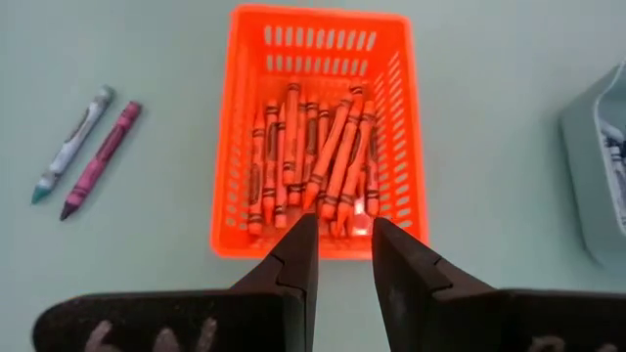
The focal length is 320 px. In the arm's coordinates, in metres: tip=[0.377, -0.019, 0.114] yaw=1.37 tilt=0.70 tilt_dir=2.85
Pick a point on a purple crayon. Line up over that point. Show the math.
Purple crayon: at (102, 160)
Spot straight below the gripper: (330, 250)
Gap right in the picture ~ -0.152 m
Gap up in the picture ~ 0.063 m
Picture right, in the arm's axes = (cos(yaw), sin(yaw)) = (cos(1.37), sin(1.37)) = (0.199, 0.980)
Picture up, in the arm's axes = (-sin(yaw), cos(yaw)) = (-0.980, 0.199)
Move = gap right * picture right + gap up * picture up = -0.152 * (0.199, 0.980) + 0.063 * (-0.980, 0.199) = (-0.092, -0.136) m
Goal = tip + move = (0.377, -0.019) + (-0.092, -0.136) = (0.285, -0.155) m
Distance to move = sqrt((-0.092)**2 + (-0.136)**2) = 0.164 m
Lined up before the move (within 0.02 m)? 0.164 >= 0.02, so no
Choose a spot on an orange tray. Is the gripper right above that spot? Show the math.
Orange tray: at (232, 147)
Spot straight below the gripper: (330, 250)
Gap right in the picture ~ -0.056 m
Gap up in the picture ~ 0.060 m
Picture right, in the arm's axes = (cos(yaw), sin(yaw)) = (cos(1.37), sin(1.37)) = (0.199, 0.980)
Picture up, in the arm's axes = (-sin(yaw), cos(yaw)) = (-0.980, 0.199)
Move = gap right * picture right + gap up * picture up = -0.056 * (0.199, 0.980) + 0.060 * (-0.980, 0.199) = (-0.070, -0.043) m
Goal = tip + move = (0.377, -0.019) + (-0.070, -0.043) = (0.307, -0.062) m
Distance to move = sqrt((-0.070)**2 + (-0.043)**2) = 0.082 m
Lined up (within 0.02 m)? 0.082 >= 0.02, so no
